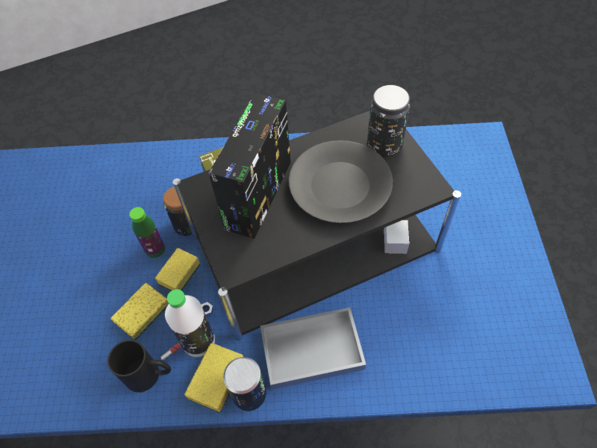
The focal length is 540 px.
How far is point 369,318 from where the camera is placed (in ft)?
3.70

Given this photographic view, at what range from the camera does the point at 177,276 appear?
1163mm

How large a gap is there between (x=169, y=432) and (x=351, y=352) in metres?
1.11

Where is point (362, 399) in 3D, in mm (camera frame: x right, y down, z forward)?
(122, 336, 1039)

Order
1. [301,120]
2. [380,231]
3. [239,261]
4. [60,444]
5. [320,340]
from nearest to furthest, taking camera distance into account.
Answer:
[239,261], [320,340], [380,231], [60,444], [301,120]

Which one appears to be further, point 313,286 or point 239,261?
point 313,286

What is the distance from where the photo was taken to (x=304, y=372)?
3.507 feet

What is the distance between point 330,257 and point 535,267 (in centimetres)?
44.4

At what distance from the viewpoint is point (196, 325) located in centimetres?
98.9

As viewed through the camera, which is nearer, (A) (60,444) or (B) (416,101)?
(A) (60,444)

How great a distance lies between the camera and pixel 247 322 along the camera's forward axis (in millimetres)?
1120

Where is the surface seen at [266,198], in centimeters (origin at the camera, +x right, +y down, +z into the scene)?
(-5.9, -4.6, 100.3)

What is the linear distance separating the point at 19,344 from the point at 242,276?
53.4 cm

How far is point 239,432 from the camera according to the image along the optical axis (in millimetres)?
1909

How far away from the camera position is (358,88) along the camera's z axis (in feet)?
9.28

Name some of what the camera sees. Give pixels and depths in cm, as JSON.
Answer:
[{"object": "can", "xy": [245, 383], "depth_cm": 94.2}, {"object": "sponge", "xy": [210, 378], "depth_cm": 104.1}, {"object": "box", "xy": [397, 237], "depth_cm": 116.7}, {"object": "plate", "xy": [340, 181], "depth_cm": 105.7}]

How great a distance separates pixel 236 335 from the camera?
1090 millimetres

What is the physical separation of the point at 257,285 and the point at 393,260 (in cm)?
30.3
